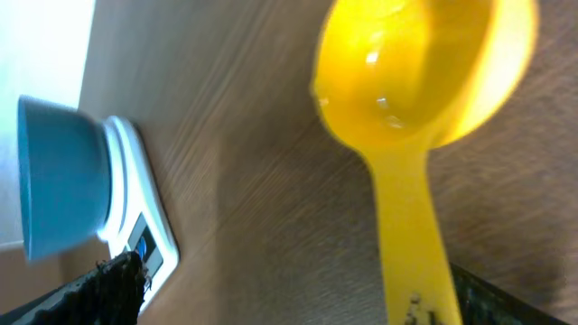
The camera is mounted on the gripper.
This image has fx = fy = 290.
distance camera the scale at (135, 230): 30.0 centimeters.
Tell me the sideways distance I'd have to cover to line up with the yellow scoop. Right 4.9 centimeters.
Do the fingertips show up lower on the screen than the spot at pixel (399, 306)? Nope.
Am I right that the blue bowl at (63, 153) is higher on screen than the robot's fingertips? Yep.
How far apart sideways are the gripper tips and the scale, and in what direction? Left 15.6 centimeters.
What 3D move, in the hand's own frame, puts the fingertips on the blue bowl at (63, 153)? Left 20.4 centimeters, down 3.2 centimeters, forward 17.0 centimeters.
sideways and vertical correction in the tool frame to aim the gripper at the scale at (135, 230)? Left 15.6 centimeters, down 11.8 centimeters.
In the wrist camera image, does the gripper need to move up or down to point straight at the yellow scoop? Up.
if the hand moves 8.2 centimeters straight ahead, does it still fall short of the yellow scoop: Nope.
